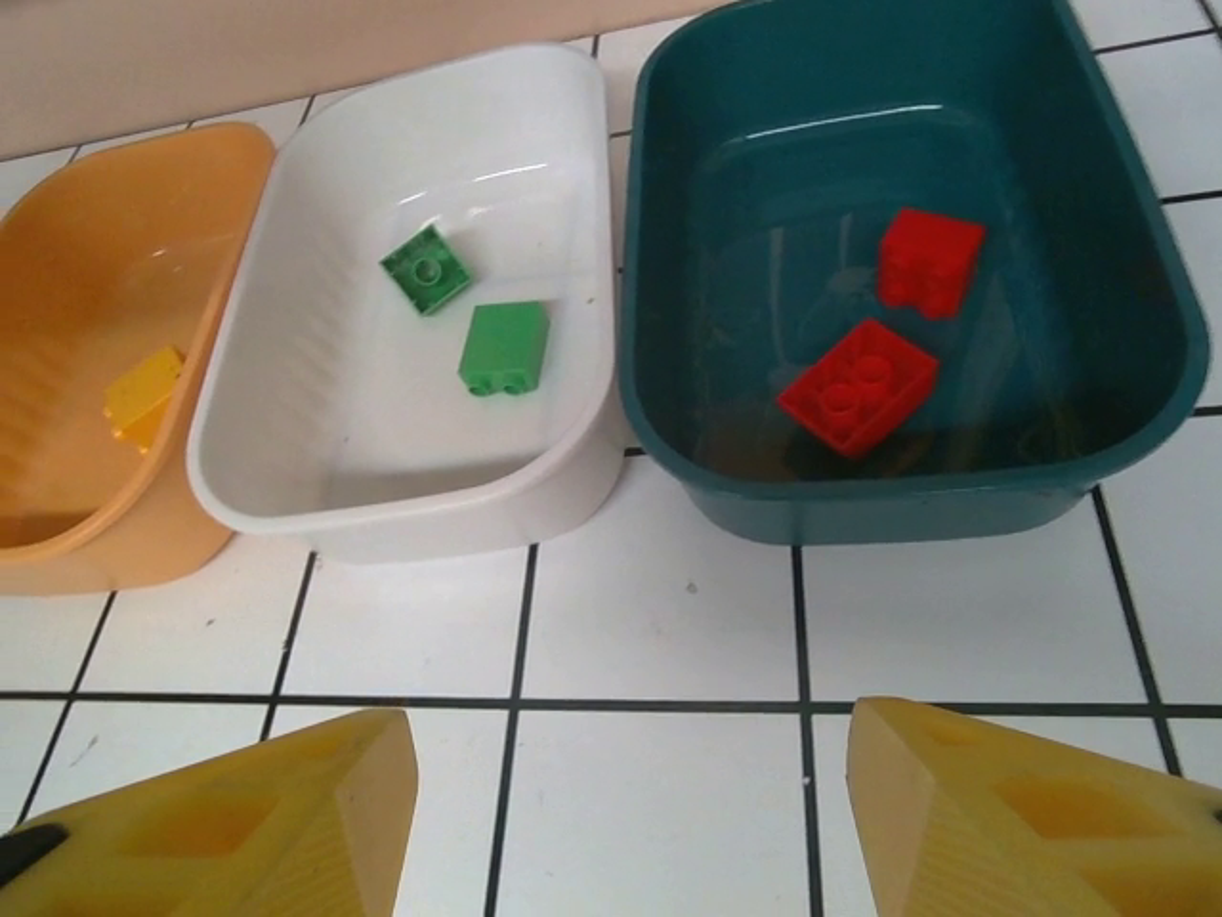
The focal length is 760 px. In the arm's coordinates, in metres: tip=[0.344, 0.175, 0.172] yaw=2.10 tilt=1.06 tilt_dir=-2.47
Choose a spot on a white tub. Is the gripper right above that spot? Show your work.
White tub: at (382, 507)
Where the gripper would land: (759, 867)
Offset right in the image: about -0.101 m
Offset up in the image: about 0.101 m
Image right, in the arm's axes = (cos(yaw), sin(yaw)) = (cos(2.10), sin(2.10)) = (-0.505, 0.863)
Image up, in the arm's axes = (-sin(yaw), cos(yaw)) = (-0.863, -0.505)
Move = offset right * image right + offset up * image up = -0.101 * (-0.505, 0.863) + 0.101 * (-0.863, -0.505) = (-0.036, -0.138) m
New position = tip + move = (0.344, 0.175) + (-0.036, -0.138) = (0.308, 0.037) m
Length of the move = sqrt((-0.036)^2 + (-0.138)^2) = 0.143 m
Lined up (within 0.02 m)? 0.143 >= 0.02, so no
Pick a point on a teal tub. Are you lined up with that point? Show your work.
Teal tub: at (860, 507)
Where the gripper would land: (759, 867)
Offset right in the image: about 0.044 m
Offset up in the image: about 0.083 m
Image right, in the arm's axes = (cos(yaw), sin(yaw)) = (cos(2.10), sin(2.10)) = (-0.505, 0.863)
Image up, in the arm's axes = (-sin(yaw), cos(yaw)) = (-0.863, -0.505)
Move = offset right * image right + offset up * image up = 0.044 * (-0.505, 0.863) + 0.083 * (-0.863, -0.505) = (-0.094, -0.004) m
New position = tip + move = (0.344, 0.175) + (-0.094, -0.004) = (0.250, 0.171) m
Length of the move = sqrt((-0.094)^2 + (-0.004)^2) = 0.094 m
Lined up (within 0.02 m)? 0.094 >= 0.02, so no
